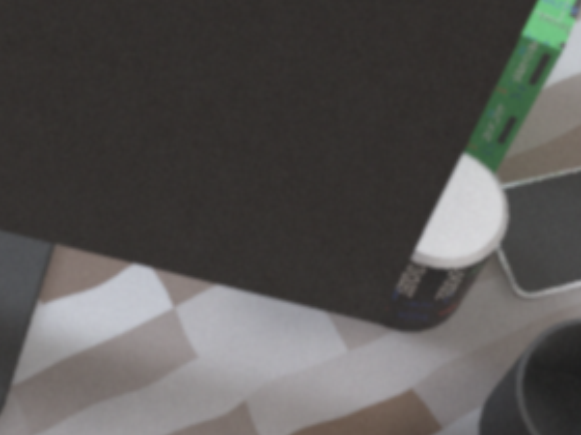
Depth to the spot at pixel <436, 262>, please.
roughly 28.8 in

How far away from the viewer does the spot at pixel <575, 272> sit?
roughly 33.5 in

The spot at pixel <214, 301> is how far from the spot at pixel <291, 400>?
roughly 3.0 in

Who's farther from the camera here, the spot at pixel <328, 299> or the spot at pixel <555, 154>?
the spot at pixel <555, 154>

